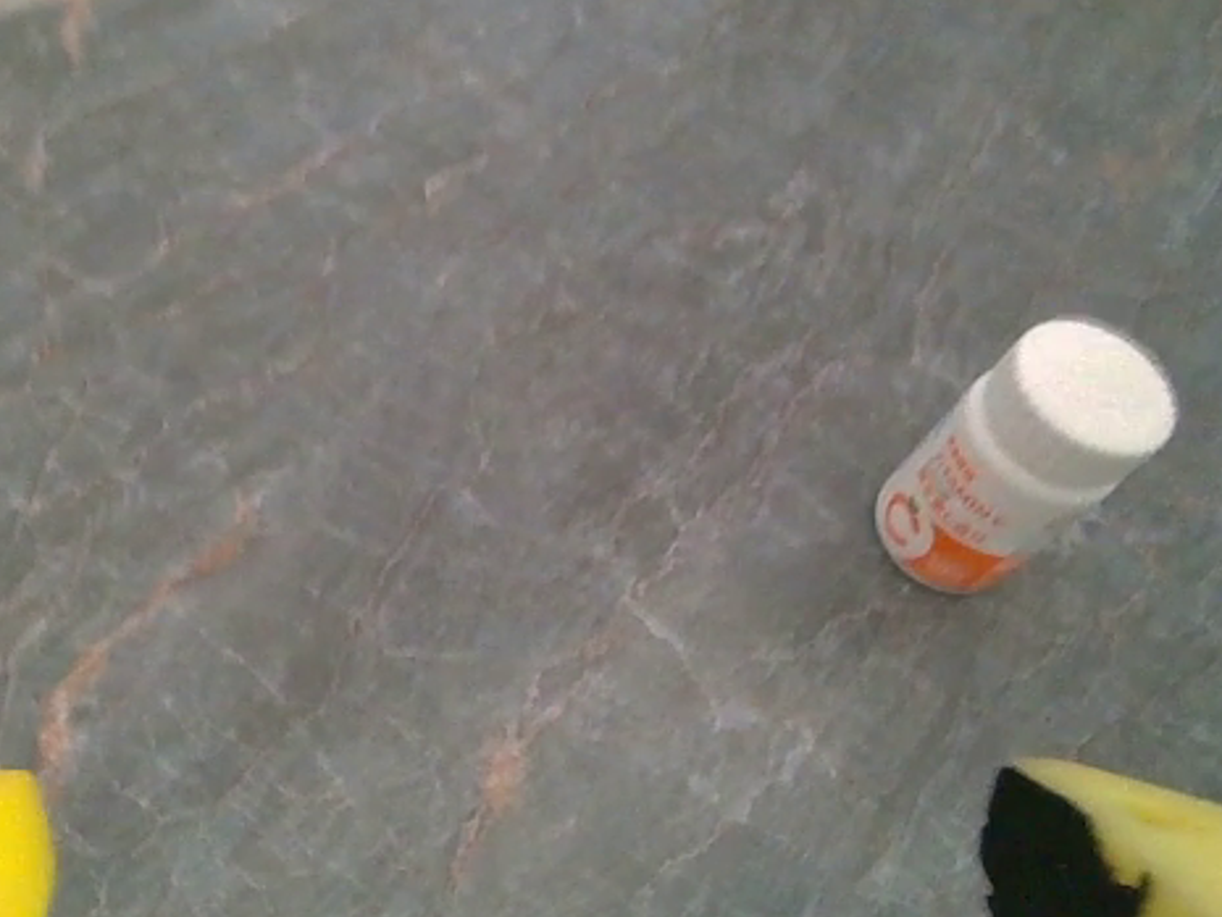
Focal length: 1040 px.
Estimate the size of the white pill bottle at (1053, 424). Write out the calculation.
Physical size ≈ 8.8 cm
Opposite edges: (895, 561), (1141, 348)
Size in pixels = √((1141 − 895)² + (561 − 348)²) = 325 px
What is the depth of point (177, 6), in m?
0.413
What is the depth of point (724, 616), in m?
0.299
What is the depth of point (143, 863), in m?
0.246
